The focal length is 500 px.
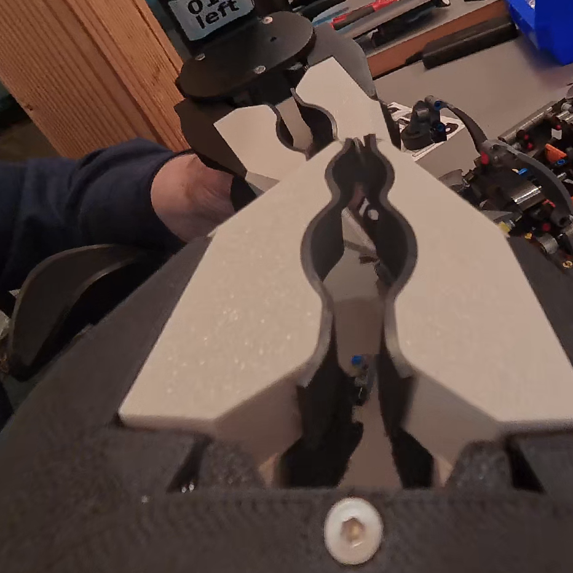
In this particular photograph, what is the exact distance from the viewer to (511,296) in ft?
0.259

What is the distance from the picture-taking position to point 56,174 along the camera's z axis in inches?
16.48

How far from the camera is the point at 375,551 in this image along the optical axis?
5.6cm

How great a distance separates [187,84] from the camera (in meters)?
0.236

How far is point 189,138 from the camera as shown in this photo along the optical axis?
0.732 feet

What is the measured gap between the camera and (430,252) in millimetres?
88
